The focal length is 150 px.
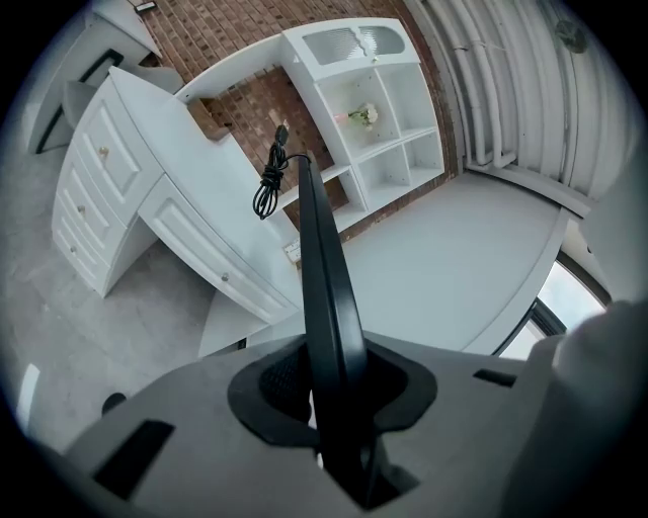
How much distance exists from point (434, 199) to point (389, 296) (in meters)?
1.028

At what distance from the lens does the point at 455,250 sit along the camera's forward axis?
0.781 m

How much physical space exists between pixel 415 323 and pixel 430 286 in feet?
0.733

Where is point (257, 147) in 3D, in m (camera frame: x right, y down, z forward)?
(-0.396, -0.652, 0.747)

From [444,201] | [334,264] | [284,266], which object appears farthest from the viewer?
[444,201]

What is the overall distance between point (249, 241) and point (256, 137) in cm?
70.6

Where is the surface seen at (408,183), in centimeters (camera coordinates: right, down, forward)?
(51.2, -45.2, 81.6)

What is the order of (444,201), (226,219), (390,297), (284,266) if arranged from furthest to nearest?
1. (444,201)
2. (390,297)
3. (284,266)
4. (226,219)

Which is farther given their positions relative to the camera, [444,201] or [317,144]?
[444,201]

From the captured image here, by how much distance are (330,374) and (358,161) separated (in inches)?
32.18

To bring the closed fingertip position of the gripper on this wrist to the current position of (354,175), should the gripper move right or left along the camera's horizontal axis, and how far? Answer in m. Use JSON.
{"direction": "right", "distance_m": 0.142}

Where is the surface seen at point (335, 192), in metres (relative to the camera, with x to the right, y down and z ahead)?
(0.077, -0.458, 1.033)

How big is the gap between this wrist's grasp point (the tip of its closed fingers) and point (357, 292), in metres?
0.851

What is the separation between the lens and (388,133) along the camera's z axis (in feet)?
2.223

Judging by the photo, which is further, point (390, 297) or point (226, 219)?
point (390, 297)

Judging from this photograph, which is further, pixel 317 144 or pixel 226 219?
pixel 317 144

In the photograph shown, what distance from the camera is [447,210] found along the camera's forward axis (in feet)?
3.301

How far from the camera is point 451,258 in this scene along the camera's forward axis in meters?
0.764

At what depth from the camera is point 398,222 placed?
1.176 metres

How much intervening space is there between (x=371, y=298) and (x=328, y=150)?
962 millimetres

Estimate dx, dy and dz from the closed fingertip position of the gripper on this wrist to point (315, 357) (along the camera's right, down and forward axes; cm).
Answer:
(-1.3, 0.3, -3.3)

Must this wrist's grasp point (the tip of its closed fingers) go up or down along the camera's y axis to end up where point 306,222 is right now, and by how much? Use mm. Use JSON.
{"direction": "up", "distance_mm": 82}

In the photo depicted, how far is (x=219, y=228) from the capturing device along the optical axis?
344mm

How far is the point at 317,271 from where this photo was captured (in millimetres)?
101

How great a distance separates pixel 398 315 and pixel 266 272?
66.3 centimetres

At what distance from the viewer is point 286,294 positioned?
1.738 ft

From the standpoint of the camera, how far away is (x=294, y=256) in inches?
30.42
